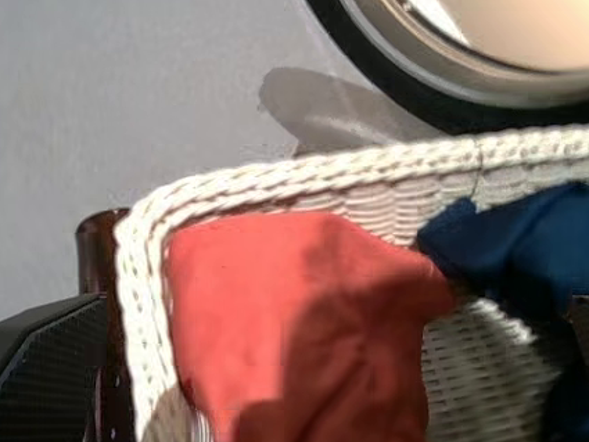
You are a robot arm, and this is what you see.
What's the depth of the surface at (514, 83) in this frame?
34.8 cm.
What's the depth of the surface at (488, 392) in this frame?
25.6 cm.
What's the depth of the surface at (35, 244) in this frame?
64.9 cm.
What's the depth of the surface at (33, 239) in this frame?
65.2 cm.
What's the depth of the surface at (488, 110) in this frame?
36.9 cm.
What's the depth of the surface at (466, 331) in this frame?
26.9 cm.
